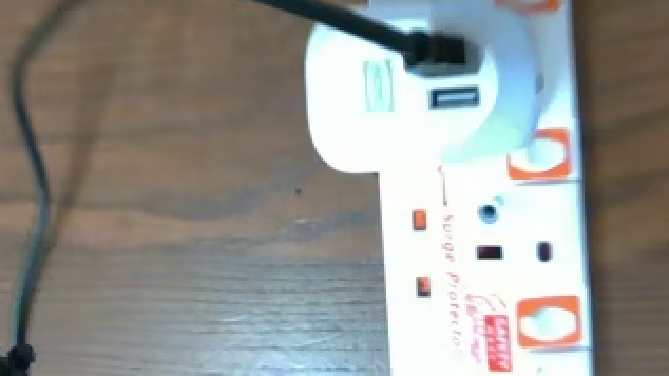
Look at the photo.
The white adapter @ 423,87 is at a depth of 0.196 metres.
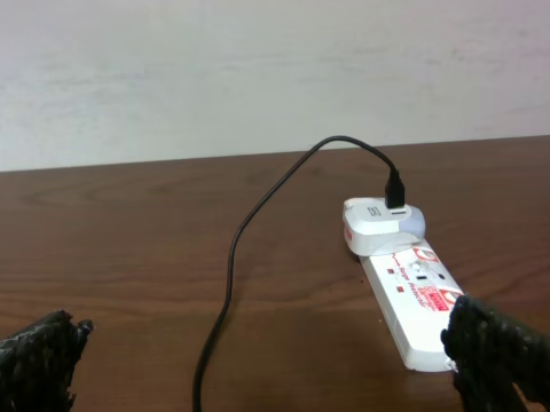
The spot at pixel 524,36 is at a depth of 0.560 metres.
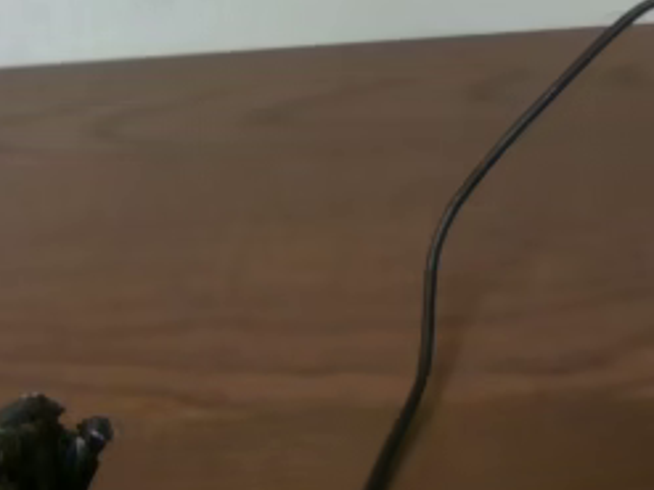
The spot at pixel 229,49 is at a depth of 0.646 metres.
